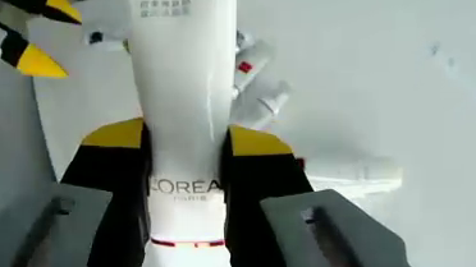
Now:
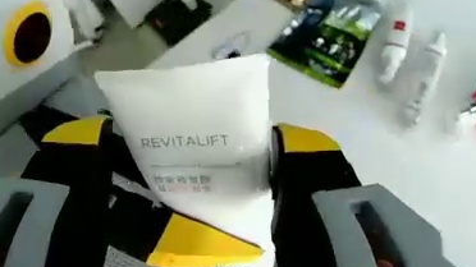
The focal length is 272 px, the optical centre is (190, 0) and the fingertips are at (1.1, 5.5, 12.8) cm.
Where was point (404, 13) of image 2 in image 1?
[256, 57]
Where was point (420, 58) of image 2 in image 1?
[246, 104]
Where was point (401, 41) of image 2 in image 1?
[237, 82]
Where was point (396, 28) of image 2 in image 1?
[239, 68]
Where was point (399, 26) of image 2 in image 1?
[244, 67]
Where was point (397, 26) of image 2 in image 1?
[242, 66]
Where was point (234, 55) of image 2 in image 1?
[98, 37]
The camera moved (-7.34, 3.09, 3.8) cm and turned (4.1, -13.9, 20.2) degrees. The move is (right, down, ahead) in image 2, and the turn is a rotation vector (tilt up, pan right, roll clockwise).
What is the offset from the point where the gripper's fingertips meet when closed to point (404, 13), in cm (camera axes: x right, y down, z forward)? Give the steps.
Match in image 1: (256, 57)
Lens distortion: too large to triangulate
Depth by eye ≈ 24.1 cm
Right of the camera ≈ 24.6 cm
Down from the camera ≈ 1.5 cm
Offset = (right, down, depth) − fingertips = (24.6, 1.5, 24.1) − (1.1, 5.5, 12.8) = (23.5, -4.0, 11.3) cm
Between the fingers? no
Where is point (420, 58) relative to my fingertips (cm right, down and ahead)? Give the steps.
Match in image 1: (246, 104)
Lens distortion: too large to triangulate
Depth by eye ≈ 19.9 cm
Right of the camera ≈ 23.4 cm
Down from the camera ≈ 5.9 cm
Offset = (right, down, depth) − fingertips = (23.4, 5.9, 19.9) − (1.1, 5.5, 12.8) = (22.3, 0.4, 7.1) cm
Between the fingers? no
